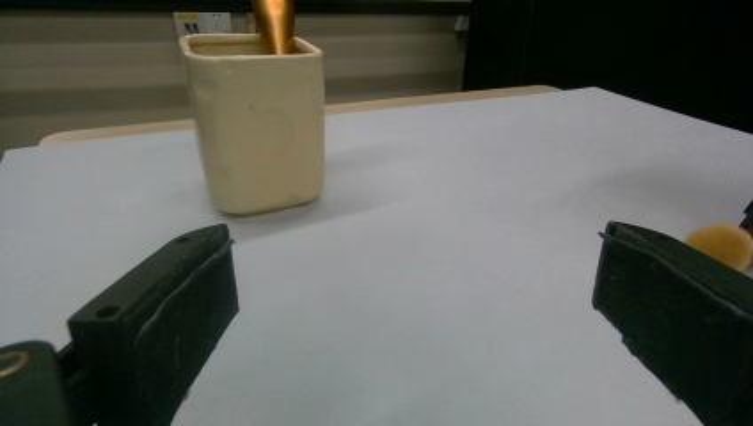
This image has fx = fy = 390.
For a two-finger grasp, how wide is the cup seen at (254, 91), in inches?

3.1 in

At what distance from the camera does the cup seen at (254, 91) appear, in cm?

22.8 cm

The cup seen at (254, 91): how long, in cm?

13.2 cm

